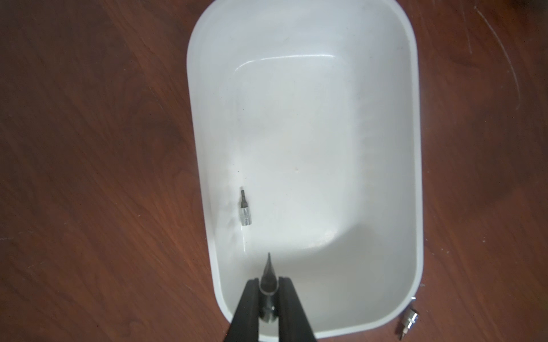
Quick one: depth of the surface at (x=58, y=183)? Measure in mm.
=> ~206 millimetres
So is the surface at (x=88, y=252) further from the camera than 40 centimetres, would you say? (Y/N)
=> N
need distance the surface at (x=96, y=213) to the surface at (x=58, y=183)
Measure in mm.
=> ~50 millimetres
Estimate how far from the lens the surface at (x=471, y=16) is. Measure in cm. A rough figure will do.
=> ~20 centimetres
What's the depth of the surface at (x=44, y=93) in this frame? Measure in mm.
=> ~199 millimetres
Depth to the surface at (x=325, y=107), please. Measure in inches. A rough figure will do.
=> ~8 inches
